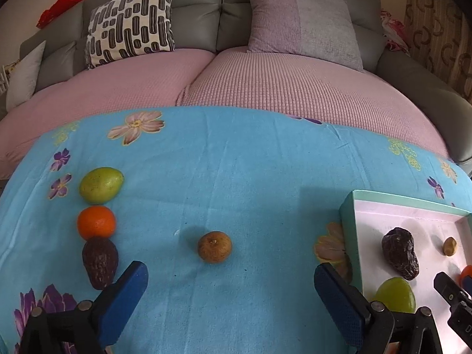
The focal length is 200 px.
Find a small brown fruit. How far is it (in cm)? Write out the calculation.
Pixel: (213, 247)
Opposite edges: (197, 247), (231, 247)
Span in the image = 231 - 197 = 34 px
True span: about 2.6 cm
Distance = focal length * true span / span in the image = 200 * 2.6 / 34 = 15.3 cm
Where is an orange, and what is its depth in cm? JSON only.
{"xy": [95, 220], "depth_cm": 14.9}
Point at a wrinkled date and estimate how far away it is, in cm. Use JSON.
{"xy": [397, 244], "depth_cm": 12.7}
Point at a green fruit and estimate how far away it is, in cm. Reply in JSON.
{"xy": [101, 183], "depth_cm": 17.3}
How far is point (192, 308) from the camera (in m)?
0.14
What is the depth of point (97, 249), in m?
0.13
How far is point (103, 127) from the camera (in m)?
0.26
